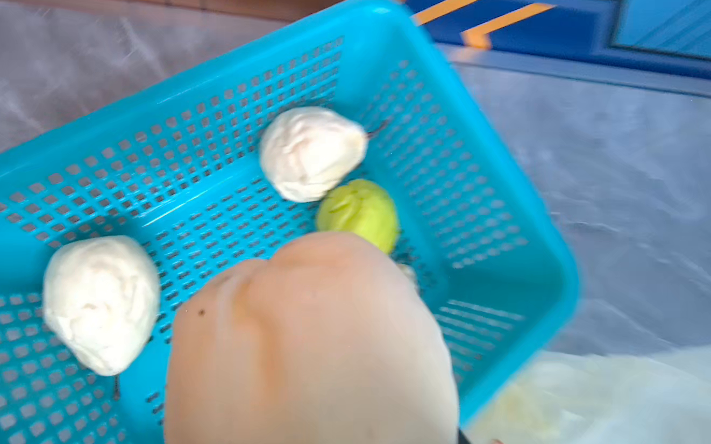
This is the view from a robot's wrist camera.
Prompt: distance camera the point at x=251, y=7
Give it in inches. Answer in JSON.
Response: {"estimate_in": 14.3}

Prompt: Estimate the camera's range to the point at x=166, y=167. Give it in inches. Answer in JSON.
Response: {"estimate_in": 10.0}

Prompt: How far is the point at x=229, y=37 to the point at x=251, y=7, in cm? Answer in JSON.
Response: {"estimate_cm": 4.3}

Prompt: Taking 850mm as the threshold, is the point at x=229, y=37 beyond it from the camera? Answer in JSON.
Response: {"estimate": false}

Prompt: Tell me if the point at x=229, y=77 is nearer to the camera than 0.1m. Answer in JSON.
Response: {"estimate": false}

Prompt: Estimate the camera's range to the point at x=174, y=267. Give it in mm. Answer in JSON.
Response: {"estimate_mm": 285}

